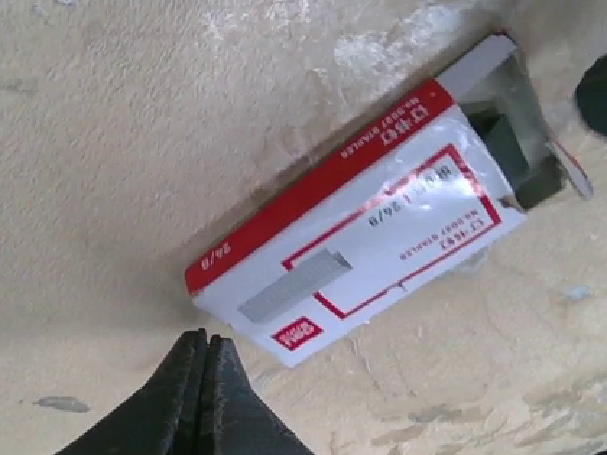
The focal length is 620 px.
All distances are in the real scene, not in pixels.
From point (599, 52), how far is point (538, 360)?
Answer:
10.6 centimetres or so.
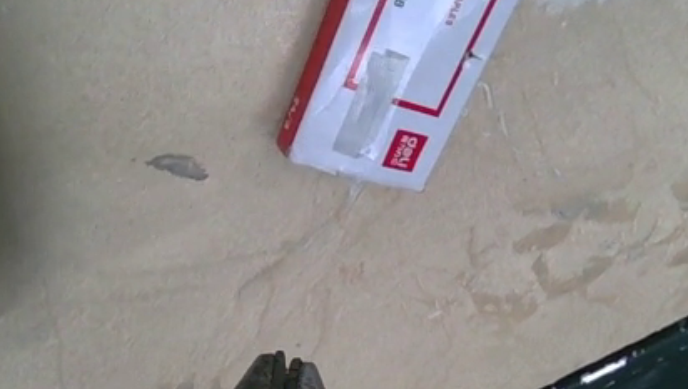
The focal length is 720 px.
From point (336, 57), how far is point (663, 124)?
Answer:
11.0 centimetres or so.
